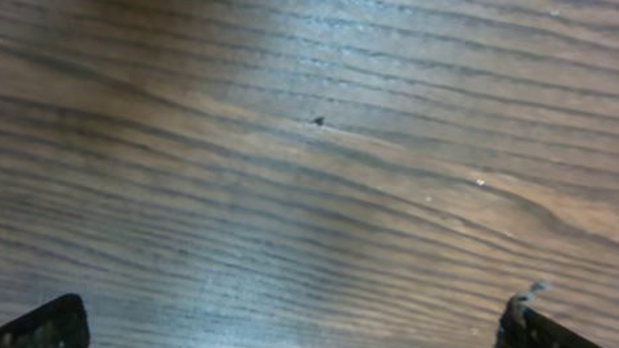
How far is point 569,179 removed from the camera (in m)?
0.16

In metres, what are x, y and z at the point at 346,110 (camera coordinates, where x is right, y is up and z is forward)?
(0.011, 0.020, 0.134)

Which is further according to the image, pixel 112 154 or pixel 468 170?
pixel 468 170

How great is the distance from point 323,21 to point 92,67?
0.218 feet

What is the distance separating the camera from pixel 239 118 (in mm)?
129

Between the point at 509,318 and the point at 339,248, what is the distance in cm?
6.5

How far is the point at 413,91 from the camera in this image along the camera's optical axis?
0.445 feet

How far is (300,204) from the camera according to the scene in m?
0.14

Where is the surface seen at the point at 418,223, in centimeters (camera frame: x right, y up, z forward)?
(3.8, -1.8, 15.2)

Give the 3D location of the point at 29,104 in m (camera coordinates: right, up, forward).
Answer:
(-0.078, 0.019, 0.116)

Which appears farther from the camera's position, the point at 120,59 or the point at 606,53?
the point at 606,53

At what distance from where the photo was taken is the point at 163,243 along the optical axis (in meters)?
0.14

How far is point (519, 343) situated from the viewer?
3.48 inches

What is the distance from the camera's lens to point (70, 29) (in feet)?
0.37

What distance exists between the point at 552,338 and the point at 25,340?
9.4 cm

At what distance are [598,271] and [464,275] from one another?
0.06 m

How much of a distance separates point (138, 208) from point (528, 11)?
137 mm

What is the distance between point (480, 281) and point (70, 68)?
0.517 ft

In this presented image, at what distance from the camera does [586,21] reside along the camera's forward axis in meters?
0.14

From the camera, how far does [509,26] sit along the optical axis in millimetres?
135
